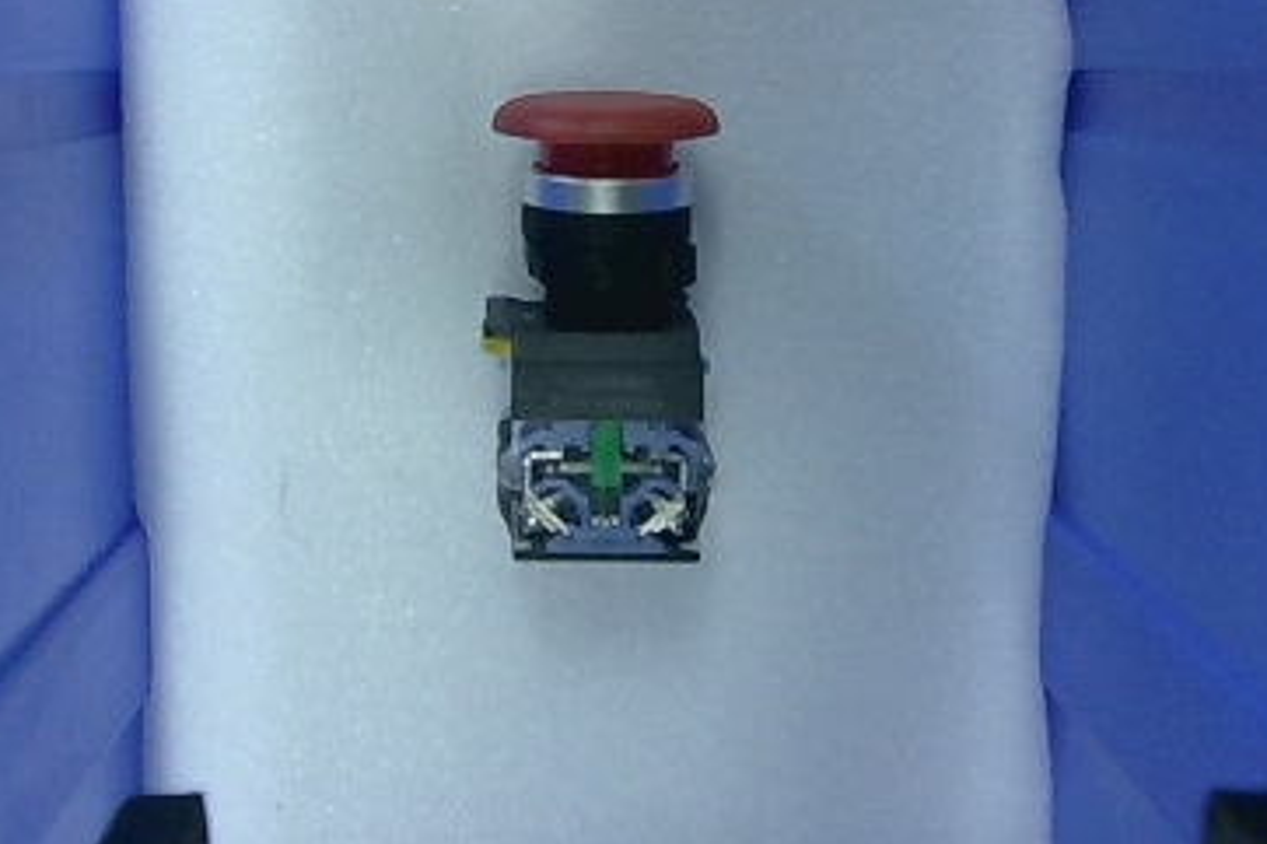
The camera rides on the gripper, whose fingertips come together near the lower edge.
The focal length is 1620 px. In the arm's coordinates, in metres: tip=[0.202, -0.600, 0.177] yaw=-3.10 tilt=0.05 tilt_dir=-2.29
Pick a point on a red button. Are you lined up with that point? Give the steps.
Red button: at (603, 344)
Spot straight below the gripper: (648, 529)
Gap right in the image ≈ -0.008 m
Gap up in the image ≈ 0.032 m
Image right, in the arm's axes = (cos(yaw), sin(yaw)) = (cos(-3.10), sin(-3.10)) = (-0.999, -0.042)
Image up, in the arm's axes = (-sin(yaw), cos(yaw)) = (0.042, -0.999)
Move = gap right · image right + gap up · image up = -0.008 · (-0.999, -0.042) + 0.032 · (0.042, -0.999) = (0.009, -0.032) m
New position = tip + move = (0.202, -0.600) + (0.009, -0.032) = (0.211, -0.632) m
Distance to move = √(0.009² + (-0.032)²) = 0.033 m
Lined up (within 0.02 m)? 0.033 ≥ 0.02, so no
